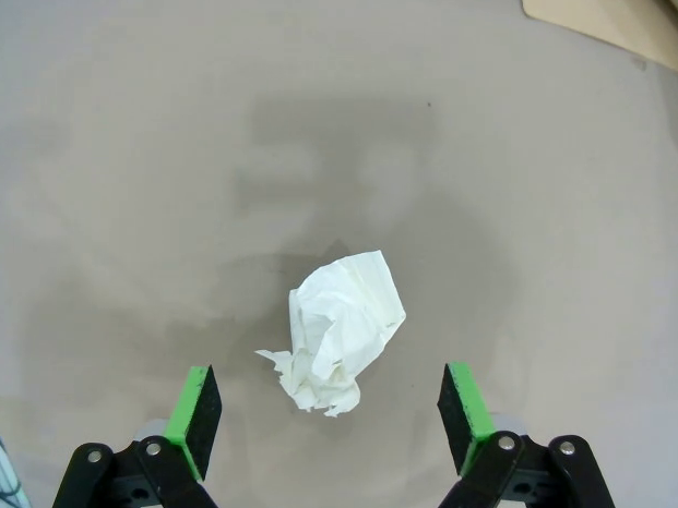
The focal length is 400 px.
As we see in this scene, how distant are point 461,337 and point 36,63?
0.852 feet

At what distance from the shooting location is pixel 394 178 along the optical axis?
16.6 centimetres

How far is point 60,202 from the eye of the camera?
15.9 cm

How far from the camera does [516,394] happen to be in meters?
0.186

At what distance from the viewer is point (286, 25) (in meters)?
0.154

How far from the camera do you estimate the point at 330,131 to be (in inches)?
6.38

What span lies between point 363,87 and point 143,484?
0.535 feet

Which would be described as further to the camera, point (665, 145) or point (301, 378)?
point (665, 145)

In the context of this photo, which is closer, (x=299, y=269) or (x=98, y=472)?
(x=98, y=472)

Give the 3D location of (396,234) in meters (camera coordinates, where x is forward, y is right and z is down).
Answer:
(0.170, 0.025, -0.008)

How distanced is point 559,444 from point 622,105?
181mm

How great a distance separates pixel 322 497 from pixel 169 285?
140 millimetres

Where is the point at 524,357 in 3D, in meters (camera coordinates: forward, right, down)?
(0.183, 0.095, 0.052)

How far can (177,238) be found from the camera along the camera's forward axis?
0.165 metres

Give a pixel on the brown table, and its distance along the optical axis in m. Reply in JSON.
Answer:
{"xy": [119, 155], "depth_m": 0.158}

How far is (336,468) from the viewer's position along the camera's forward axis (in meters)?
0.187

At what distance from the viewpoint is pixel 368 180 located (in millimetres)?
166
